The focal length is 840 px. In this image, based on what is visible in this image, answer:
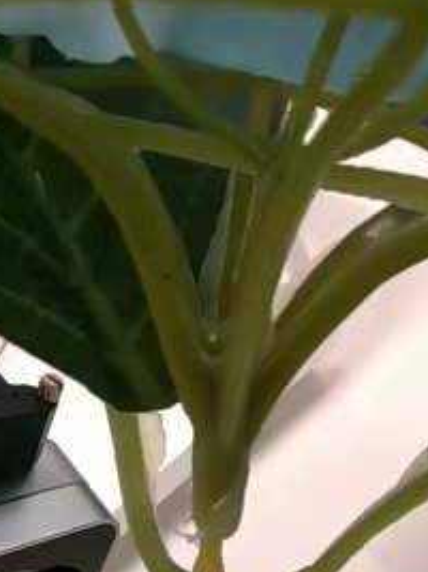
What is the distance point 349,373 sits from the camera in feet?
1.81

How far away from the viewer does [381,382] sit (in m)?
0.54

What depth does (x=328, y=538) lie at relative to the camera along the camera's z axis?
0.48m

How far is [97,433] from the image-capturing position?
586 millimetres

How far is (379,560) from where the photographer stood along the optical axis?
0.46m

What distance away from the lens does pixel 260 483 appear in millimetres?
521
